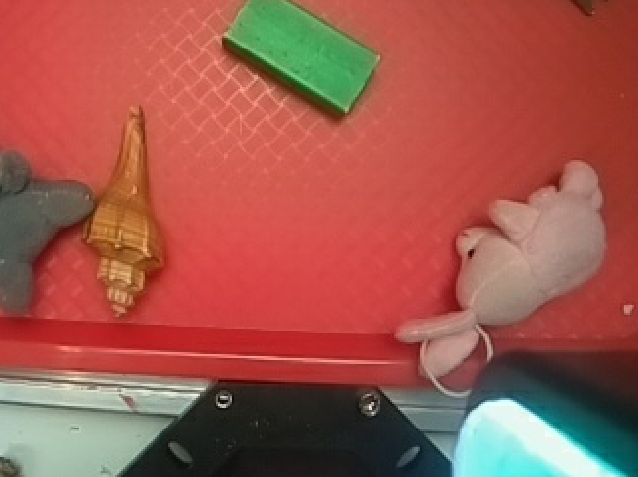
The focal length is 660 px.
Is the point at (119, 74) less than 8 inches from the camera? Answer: No
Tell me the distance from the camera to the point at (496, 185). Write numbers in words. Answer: Twelve inches
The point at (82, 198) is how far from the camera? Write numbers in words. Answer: Ten inches
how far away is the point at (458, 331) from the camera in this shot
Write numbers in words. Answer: Eleven inches
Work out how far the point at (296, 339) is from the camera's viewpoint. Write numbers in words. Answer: Eleven inches
